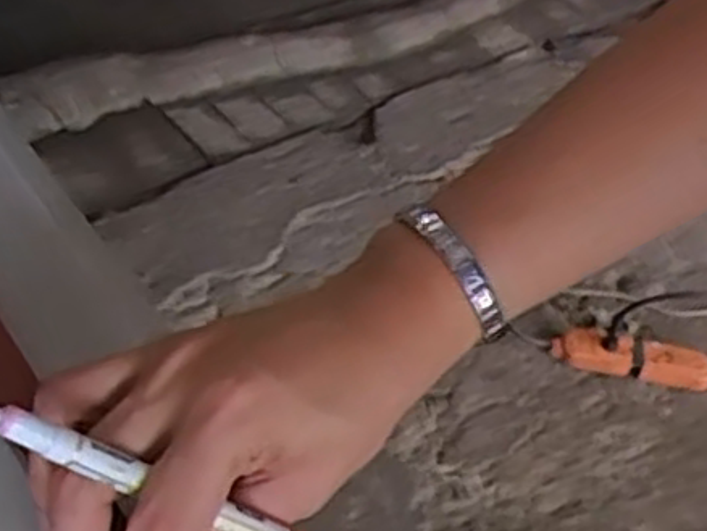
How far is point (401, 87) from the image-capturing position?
199.6cm

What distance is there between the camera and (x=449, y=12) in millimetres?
2196

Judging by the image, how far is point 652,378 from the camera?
1.470 m

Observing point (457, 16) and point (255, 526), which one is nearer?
point (255, 526)

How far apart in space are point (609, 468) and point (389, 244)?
3.494 ft

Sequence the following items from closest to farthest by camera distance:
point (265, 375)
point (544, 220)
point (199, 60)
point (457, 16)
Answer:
point (265, 375)
point (544, 220)
point (199, 60)
point (457, 16)

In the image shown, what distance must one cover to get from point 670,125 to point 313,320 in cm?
13.9

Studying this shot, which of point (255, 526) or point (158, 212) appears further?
point (158, 212)

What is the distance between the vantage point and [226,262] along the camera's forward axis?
1.561 m

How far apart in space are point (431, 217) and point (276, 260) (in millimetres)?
1211

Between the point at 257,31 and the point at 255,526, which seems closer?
the point at 255,526

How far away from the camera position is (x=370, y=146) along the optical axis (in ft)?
6.108

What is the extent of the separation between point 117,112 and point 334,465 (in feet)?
4.995

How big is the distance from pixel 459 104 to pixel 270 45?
0.371 metres

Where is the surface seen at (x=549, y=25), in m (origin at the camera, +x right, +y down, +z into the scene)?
(0.413, -0.507, 2.234)

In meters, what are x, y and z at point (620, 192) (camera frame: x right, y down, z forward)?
(0.092, -0.025, 0.368)

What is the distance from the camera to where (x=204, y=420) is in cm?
32.0

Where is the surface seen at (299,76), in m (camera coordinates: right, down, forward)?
(-0.099, -0.346, 1.941)

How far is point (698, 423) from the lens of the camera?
1435 mm

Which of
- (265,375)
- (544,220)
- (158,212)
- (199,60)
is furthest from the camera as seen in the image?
(199,60)

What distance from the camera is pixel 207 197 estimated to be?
1.684 metres

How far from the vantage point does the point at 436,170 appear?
179.9 centimetres

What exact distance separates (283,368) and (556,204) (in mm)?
111
